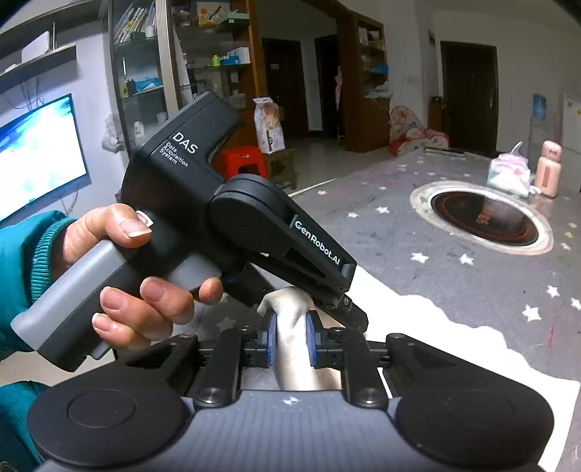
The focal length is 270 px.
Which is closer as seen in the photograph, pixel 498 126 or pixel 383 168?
pixel 383 168

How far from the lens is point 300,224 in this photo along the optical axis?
5.10 inches

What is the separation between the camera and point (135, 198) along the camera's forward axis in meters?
0.132

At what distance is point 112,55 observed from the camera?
97.9 centimetres

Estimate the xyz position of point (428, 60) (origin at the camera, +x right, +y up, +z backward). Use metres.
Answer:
(2.189, 3.024, -3.050)

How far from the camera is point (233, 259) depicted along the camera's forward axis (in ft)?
0.509

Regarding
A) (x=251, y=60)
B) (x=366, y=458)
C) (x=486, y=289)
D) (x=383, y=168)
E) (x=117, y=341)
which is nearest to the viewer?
(x=366, y=458)

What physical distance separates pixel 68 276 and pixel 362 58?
4.140 m

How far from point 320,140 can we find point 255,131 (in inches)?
105.63

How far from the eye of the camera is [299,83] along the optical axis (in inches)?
168.22

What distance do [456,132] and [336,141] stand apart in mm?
2156

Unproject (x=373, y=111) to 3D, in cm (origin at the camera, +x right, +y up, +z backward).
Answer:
(123.4, 206.7, -347.5)

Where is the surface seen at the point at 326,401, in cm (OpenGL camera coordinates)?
(0.8, -3.5, -5.6)

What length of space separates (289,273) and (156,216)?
0.081 m

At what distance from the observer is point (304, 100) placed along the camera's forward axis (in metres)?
4.474

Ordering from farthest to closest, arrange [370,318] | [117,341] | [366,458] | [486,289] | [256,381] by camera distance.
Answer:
[486,289] → [370,318] → [256,381] → [117,341] → [366,458]

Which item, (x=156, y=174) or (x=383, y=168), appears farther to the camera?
(x=383, y=168)

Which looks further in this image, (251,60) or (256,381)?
(251,60)

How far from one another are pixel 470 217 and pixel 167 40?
1.805m

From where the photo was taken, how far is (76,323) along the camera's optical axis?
0.320 feet

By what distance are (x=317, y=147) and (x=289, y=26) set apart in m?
2.417

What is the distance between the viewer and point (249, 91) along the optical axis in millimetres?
2184

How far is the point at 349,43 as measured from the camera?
2873 millimetres
